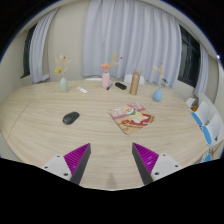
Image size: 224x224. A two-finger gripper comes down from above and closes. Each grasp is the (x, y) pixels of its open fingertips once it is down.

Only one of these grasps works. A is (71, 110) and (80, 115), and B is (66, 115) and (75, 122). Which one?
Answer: B

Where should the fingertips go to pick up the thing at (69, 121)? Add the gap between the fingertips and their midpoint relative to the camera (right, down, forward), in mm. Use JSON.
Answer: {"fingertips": [[60, 122], [75, 123]], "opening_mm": 89, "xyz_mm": [-237, 61, 421]}

